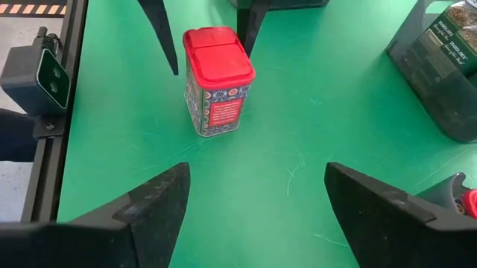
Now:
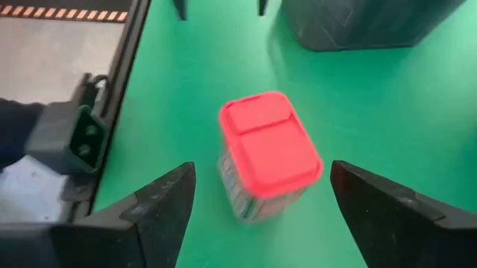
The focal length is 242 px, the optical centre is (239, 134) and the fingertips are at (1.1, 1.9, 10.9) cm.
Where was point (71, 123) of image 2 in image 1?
[36, 60]
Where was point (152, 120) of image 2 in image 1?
[110, 71]
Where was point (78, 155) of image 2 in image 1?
[48, 91]
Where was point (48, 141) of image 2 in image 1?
[19, 76]
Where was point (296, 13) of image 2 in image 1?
out of view
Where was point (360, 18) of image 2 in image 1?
out of view
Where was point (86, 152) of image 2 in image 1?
[55, 90]
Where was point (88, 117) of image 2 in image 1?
[51, 60]
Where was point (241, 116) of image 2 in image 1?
[196, 37]
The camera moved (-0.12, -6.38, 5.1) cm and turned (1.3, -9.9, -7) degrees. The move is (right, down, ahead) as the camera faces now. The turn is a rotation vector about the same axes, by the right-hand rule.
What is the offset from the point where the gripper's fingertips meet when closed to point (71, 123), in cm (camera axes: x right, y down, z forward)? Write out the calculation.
In image 1: (36, 60)
Lens distortion: small
With the camera's turn undone = (36, 60) rotated by (-1.3, 9.9, 7) degrees = (108, 55)
Parallax in y = 55 - 123 = -68 px
Pixels from centre = 55 - 134 = -79 px
Depth = (focal length × move down - pixels from centre × move ahead) / parallax = (242 × (-6.38) - (-79) × 5.1) / (-68) = (-1543.96 - (-402.9)) / (-68) = -1141.06 / (-68) = 16.8 cm
Right of the camera = (x - centre x) × depth / focal length = (71 - 239) × 16.8 / 242 = -11.7 cm
Down from the camera = (y - centre y) × depth / focal length = (123 - 134) × 16.8 / 242 = -0.8 cm
Offset = (right, down, depth) - fingertips = (-11.7, -0.8, 16.8) - (1.1, 1.9, 10.9) = (-12.8, -2.7, 5.9) cm
Between the fingers? no
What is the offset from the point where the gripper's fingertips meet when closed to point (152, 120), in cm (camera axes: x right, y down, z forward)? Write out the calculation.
In image 1: (110, 71)
Lens distortion: small
With the camera's turn undone = (110, 71) rotated by (-1.3, 9.9, 7) degrees = (168, 69)
Parallax in y = 69 - 120 = -51 px
Pixels from centre = 69 - 134 = -65 px
Depth = (focal length × move down - pixels from centre × move ahead) / parallax = (242 × (-6.38) - (-65) × 5.1) / (-51) = (-1543.96 - (-331.5)) / (-51) = -1212.46 / (-51) = 23.8 cm
Right of the camera = (x - centre x) × depth / focal length = (152 - 239) × 23.8 / 242 = -8.6 cm
Down from the camera = (y - centre y) × depth / focal length = (120 - 134) × 23.8 / 242 = -1.4 cm
Offset = (right, down, depth) - fingertips = (-8.6, -1.4, 23.8) - (1.1, 1.9, 10.9) = (-9.7, -3.3, 12.9) cm
Between the fingers? no
